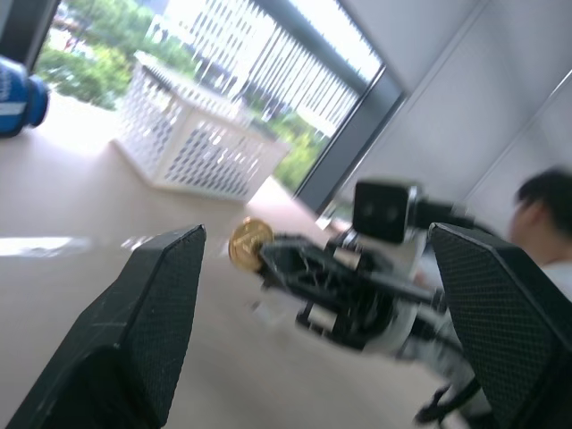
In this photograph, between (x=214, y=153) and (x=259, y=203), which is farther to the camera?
(x=259, y=203)

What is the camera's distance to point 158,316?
0.067 m

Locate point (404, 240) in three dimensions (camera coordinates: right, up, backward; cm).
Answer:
(7.3, -1.6, -21.8)

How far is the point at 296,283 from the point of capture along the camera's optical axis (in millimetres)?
203

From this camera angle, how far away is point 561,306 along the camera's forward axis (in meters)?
0.060

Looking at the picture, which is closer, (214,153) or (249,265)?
(249,265)

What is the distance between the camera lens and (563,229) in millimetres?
866

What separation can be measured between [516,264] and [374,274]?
0.141m

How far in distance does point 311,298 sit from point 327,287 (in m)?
0.012

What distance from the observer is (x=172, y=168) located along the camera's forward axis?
0.482 m

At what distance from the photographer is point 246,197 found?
2.104 ft

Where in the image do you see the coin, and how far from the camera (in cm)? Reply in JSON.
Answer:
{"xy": [249, 243], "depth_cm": 19.4}

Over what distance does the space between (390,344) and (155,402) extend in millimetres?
179

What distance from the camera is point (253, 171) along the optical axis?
60.6 centimetres

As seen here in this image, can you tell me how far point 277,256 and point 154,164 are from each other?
1.081ft

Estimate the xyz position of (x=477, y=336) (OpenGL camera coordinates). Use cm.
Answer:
(4.3, -2.7, -7.7)

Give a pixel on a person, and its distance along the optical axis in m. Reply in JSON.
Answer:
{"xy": [546, 215], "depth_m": 0.879}

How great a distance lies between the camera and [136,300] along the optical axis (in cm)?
6.1

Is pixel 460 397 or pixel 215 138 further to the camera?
pixel 215 138
